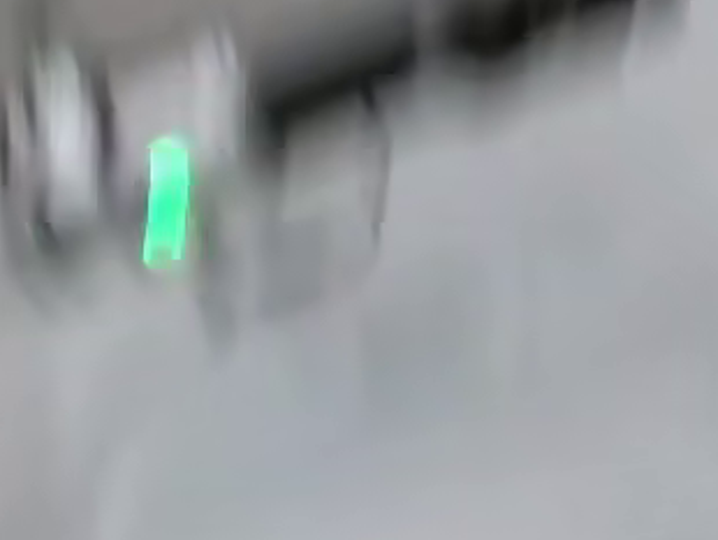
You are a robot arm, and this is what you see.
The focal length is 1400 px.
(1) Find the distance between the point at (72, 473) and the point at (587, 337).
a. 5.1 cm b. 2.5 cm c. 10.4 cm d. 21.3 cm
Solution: d
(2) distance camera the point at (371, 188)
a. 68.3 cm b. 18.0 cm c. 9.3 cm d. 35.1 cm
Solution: a
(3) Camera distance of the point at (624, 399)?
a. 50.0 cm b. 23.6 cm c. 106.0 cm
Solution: a
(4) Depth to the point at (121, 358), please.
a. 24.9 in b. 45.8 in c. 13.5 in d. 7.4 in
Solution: a
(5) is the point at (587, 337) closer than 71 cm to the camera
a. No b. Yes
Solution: b
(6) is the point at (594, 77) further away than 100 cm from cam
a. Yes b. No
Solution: b
